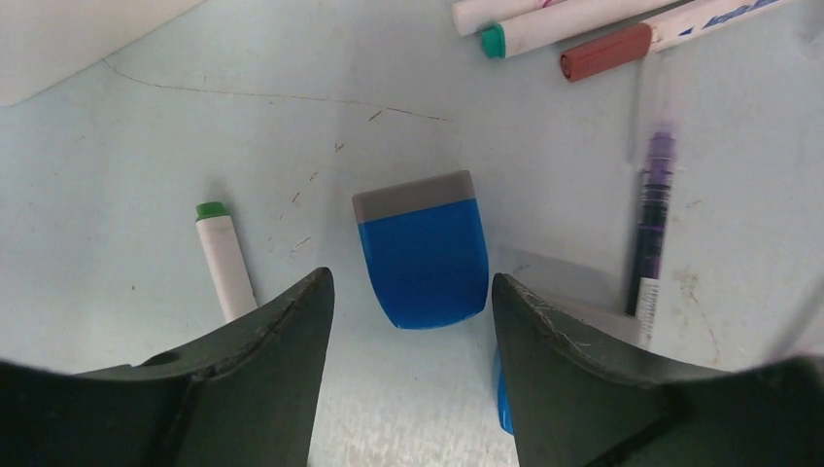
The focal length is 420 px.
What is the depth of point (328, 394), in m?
0.17
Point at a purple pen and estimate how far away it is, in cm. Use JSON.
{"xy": [654, 215], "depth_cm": 15.6}
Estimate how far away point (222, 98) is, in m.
0.17
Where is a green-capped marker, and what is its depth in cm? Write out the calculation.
Location: (223, 273)
Edges: (208, 265), (241, 254)
Span in the image = sqrt((241 - 208)^2 + (265 - 254)^2) = 35 px
True span: about 1.3 cm
Distance = focal length * true span / span in the image = 420 * 1.3 / 35 = 15.6 cm
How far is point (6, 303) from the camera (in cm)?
18.0
